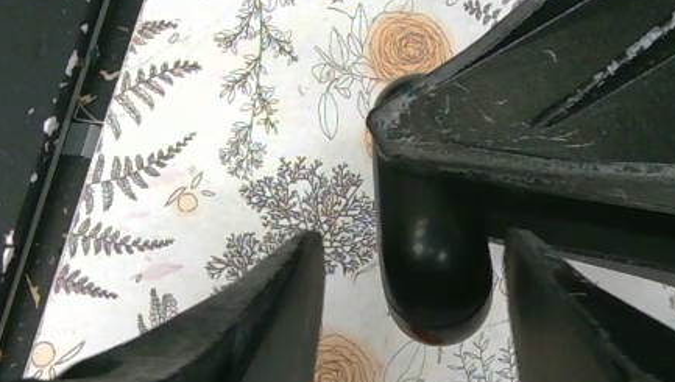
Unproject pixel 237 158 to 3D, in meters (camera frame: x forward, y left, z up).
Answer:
(0.280, 0.040, 0.014)

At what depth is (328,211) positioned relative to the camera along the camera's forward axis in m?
0.284

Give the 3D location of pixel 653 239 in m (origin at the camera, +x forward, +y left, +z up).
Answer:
(0.156, -0.077, -0.012)

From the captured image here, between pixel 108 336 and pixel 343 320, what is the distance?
88mm

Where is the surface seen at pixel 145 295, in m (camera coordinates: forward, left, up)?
(0.266, 0.071, -0.039)

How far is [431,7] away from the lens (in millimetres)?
308

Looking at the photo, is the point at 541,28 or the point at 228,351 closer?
the point at 228,351

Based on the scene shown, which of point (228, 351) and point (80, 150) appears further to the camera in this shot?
point (80, 150)

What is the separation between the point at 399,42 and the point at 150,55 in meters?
0.106

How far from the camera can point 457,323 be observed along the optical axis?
0.141m

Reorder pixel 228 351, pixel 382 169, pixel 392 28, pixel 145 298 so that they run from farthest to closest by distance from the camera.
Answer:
pixel 392 28, pixel 145 298, pixel 382 169, pixel 228 351

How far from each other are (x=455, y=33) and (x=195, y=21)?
0.116 meters

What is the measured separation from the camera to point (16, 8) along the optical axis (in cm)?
27.2

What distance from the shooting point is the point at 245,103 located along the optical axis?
28.4 cm

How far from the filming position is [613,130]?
12.5cm

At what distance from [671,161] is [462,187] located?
4.2cm

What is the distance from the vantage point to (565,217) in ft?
0.530

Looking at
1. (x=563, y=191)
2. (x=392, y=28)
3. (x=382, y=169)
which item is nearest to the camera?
(x=563, y=191)

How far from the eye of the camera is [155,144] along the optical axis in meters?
0.275

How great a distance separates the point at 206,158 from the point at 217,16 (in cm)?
6.1

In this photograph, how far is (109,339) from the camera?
261mm

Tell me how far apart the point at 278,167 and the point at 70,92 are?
84 mm

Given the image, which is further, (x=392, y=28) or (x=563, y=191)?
(x=392, y=28)
